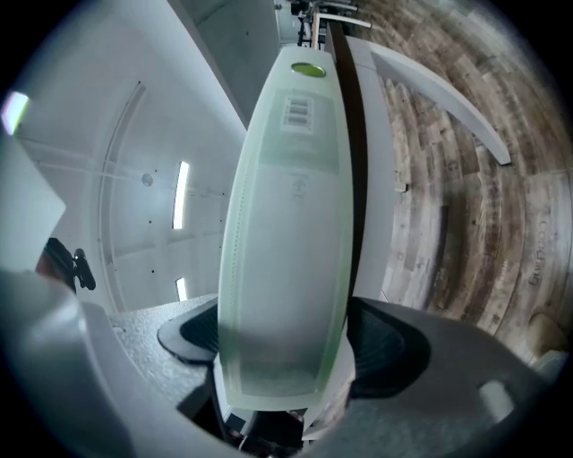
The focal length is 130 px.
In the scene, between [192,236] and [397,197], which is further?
[192,236]

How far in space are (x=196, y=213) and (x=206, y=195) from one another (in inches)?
27.85

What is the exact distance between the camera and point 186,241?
3310 millimetres

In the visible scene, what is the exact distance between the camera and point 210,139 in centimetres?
307.4

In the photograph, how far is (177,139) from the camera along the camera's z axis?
232.6 cm

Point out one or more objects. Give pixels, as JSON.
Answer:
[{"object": "folder", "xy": [287, 223]}]

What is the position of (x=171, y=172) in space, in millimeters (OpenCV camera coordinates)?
(-2674, -1328, 2444)

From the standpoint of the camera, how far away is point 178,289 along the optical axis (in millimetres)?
2076

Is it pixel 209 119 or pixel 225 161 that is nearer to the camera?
pixel 209 119

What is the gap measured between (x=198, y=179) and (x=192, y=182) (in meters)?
0.279

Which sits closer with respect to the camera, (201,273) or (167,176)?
(167,176)

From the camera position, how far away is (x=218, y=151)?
379.7cm

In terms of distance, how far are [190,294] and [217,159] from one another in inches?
178.98

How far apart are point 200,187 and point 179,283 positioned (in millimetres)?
2806

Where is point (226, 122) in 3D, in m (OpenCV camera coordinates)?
(-1.388, -2.453, 2.466)

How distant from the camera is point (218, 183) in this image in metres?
4.572

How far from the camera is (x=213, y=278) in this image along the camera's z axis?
4786mm

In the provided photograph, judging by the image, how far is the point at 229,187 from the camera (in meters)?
5.412
